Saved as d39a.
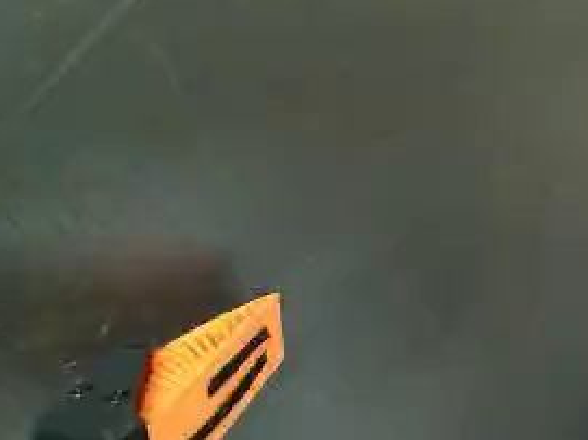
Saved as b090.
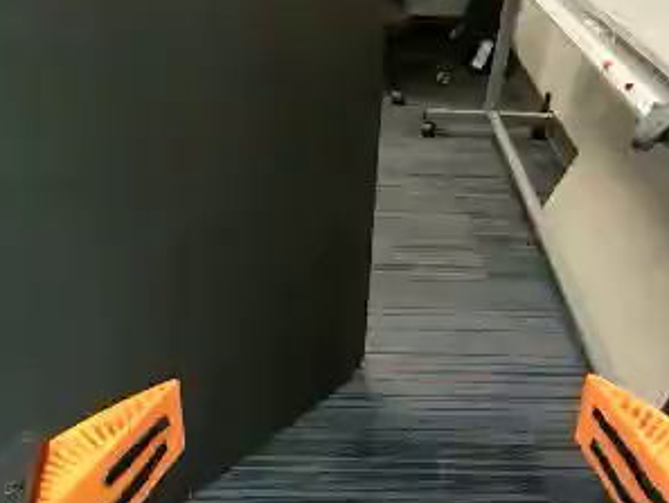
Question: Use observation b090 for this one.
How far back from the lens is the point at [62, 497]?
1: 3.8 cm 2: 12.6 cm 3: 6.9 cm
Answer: 2

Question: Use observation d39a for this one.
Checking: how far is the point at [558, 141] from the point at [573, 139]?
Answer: 1.9 cm

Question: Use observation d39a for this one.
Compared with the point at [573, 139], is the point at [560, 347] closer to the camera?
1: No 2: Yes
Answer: 1

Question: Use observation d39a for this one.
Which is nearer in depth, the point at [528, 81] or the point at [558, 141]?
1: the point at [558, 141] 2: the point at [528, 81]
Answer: 2

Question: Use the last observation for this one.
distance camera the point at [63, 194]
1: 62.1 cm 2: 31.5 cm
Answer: 1

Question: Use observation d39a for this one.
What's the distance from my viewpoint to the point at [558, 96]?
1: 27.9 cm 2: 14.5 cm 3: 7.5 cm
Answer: 1

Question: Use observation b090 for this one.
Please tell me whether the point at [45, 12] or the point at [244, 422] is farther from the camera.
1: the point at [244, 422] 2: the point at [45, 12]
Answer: 1

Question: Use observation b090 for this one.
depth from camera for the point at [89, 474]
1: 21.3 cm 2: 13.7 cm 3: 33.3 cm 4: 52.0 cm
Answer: 2

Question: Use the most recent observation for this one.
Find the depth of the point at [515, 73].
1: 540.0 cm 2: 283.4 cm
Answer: 2

